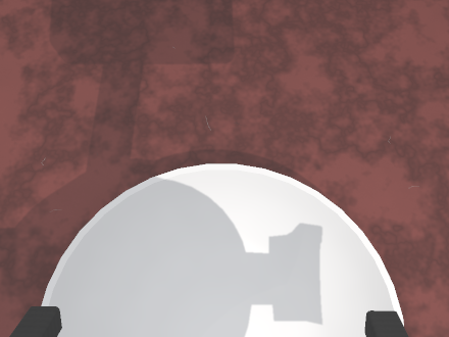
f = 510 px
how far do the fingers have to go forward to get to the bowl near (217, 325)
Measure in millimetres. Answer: I'd say 80mm.
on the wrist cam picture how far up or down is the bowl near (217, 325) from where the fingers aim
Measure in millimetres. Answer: 57mm down.
